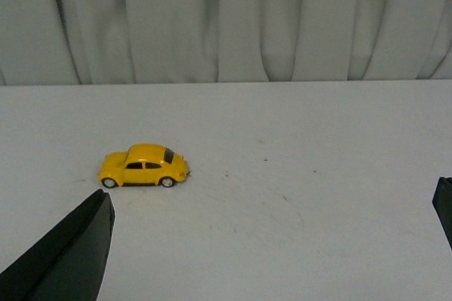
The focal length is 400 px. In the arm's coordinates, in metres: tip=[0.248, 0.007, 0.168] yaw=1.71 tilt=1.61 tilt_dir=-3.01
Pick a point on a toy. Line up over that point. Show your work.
Toy: at (146, 163)
Where the gripper would land: below the image
Gap right in the image: about -0.095 m
Gap up in the image: about 0.280 m
Image right, in the arm's axes = (cos(yaw), sin(yaw)) = (cos(1.71), sin(1.71)) = (-0.139, 0.990)
Image up, in the arm's axes = (-sin(yaw), cos(yaw)) = (-0.990, -0.139)
Move = gap right * image right + gap up * image up = -0.095 * (-0.139, 0.990) + 0.280 * (-0.990, -0.139) = (-0.264, -0.133) m
Goal = tip + move = (0.248, 0.007) + (-0.264, -0.133) = (-0.016, -0.126) m
Distance to move = sqrt((-0.264)^2 + (-0.133)^2) = 0.296 m
Lined up before moving (within 0.02 m)? 0.296 >= 0.02, so no
